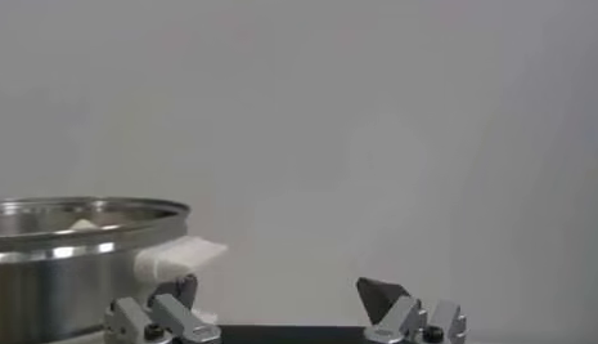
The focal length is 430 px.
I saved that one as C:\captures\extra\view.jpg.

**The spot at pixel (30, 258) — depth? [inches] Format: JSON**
{"estimate_in": 9.6}

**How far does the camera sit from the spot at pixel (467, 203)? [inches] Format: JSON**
{"estimate_in": 24.1}

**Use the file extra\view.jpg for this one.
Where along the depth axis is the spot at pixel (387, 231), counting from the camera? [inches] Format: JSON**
{"estimate_in": 24.6}

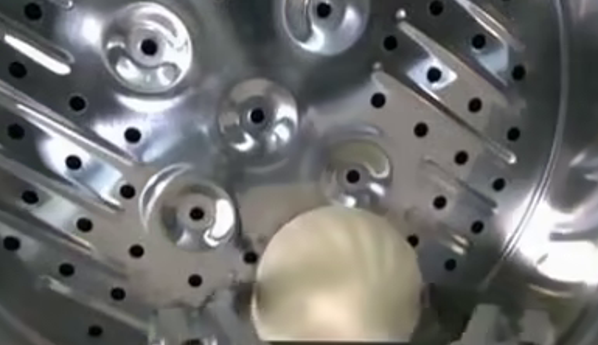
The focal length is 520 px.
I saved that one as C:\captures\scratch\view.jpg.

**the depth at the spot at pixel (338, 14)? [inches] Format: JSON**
{"estimate_in": 8.3}

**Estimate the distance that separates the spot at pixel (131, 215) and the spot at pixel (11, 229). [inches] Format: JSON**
{"estimate_in": 2.0}

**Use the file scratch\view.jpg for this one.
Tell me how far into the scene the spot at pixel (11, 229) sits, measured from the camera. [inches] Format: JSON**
{"estimate_in": 8.8}

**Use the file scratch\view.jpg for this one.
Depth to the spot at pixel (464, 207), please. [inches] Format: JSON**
{"estimate_in": 9.6}

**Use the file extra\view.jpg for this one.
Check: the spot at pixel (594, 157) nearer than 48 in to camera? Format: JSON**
{"estimate": true}

